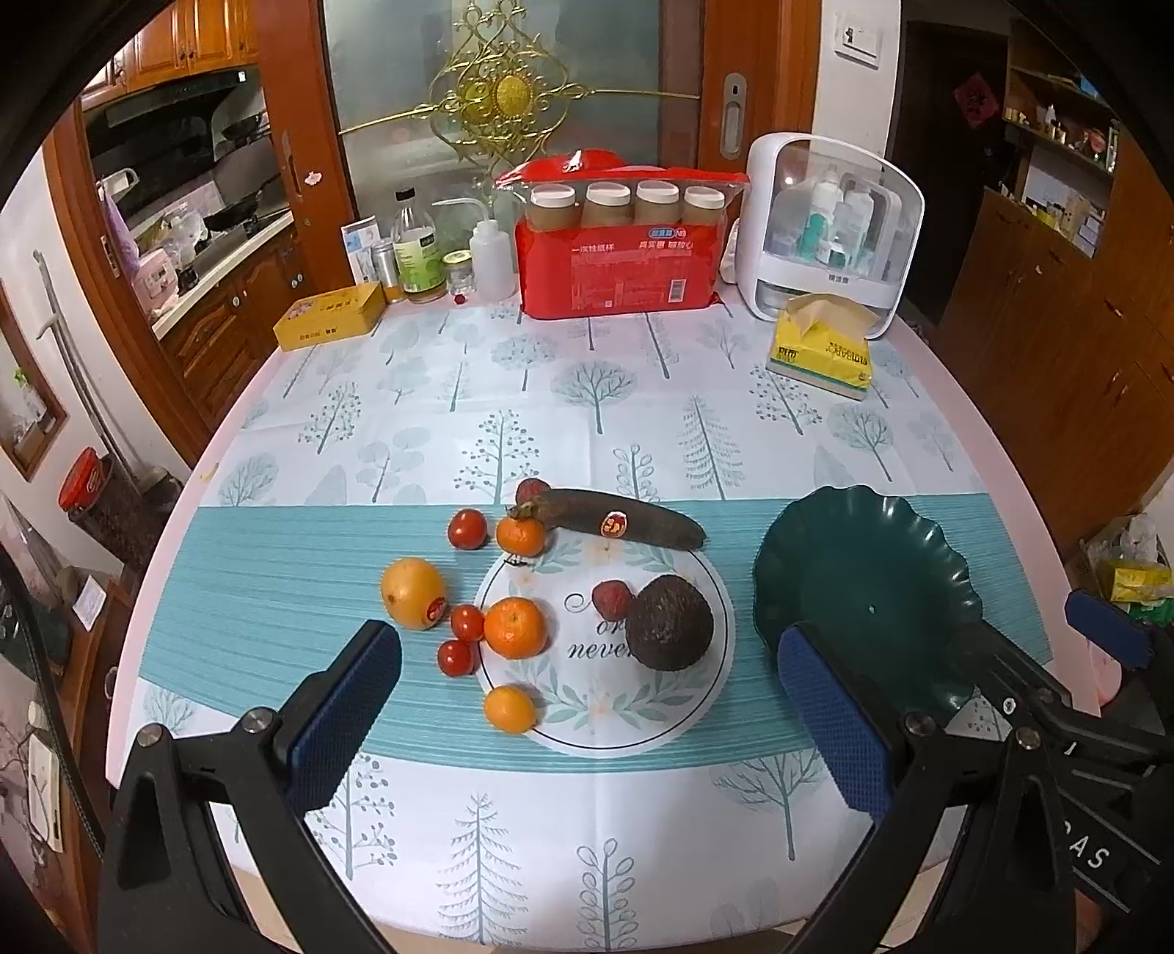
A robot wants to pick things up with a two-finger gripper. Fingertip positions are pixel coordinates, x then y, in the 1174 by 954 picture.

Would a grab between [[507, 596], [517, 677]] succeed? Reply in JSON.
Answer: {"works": true}

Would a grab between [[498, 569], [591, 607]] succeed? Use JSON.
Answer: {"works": false, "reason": "misses"}

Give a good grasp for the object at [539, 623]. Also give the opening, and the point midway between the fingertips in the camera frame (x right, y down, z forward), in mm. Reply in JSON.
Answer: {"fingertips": [[501, 594], [533, 678]], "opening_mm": 72, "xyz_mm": [-50, 101, 320]}

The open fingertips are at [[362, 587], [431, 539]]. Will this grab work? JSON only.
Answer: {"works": false, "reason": "misses"}

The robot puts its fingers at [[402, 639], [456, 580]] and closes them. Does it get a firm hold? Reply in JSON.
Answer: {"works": true}

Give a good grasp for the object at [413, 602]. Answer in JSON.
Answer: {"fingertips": [[384, 628], [455, 573]]}

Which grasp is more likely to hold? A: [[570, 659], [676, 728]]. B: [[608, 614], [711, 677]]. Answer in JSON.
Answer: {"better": "B", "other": "misses"}

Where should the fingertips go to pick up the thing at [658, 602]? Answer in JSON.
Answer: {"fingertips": [[614, 612], [720, 652]]}

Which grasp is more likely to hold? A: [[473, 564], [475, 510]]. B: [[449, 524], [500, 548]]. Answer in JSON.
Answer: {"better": "A", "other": "blocked"}

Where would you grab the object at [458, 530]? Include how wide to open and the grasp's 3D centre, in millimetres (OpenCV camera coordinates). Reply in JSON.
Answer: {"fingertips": [[469, 502], [479, 572]], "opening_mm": 73, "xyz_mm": [-95, 32, 377]}

